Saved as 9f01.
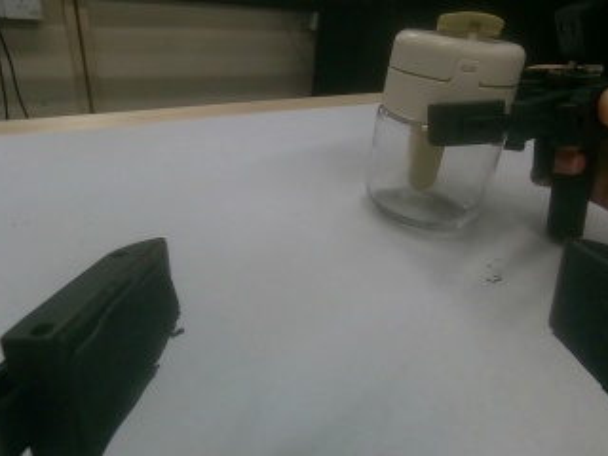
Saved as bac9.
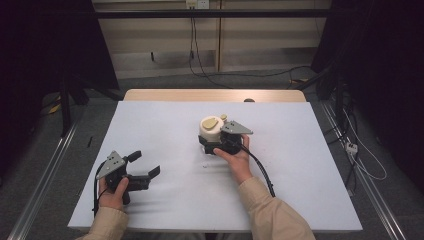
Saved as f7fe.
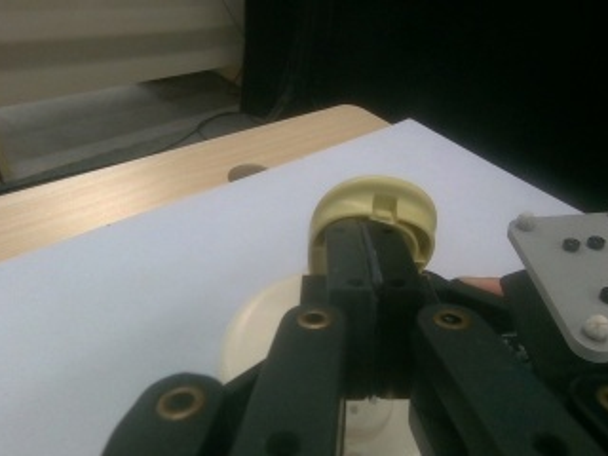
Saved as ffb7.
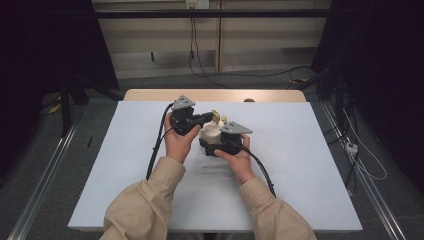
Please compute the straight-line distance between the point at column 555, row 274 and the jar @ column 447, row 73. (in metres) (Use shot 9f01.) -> About 0.143 metres, straight-line.
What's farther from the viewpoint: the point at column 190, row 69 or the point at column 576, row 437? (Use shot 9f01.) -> The point at column 190, row 69.
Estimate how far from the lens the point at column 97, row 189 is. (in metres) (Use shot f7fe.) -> Roughly 0.379 metres from the viewpoint.
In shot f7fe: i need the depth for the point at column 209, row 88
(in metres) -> Estimated at 1.959 metres.
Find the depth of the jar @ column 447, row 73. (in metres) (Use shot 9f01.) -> Roughly 0.221 metres from the viewpoint.
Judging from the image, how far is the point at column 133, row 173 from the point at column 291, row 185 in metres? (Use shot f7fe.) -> Somewhere around 0.153 metres.
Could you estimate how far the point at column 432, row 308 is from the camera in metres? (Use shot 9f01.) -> That's 0.211 metres.
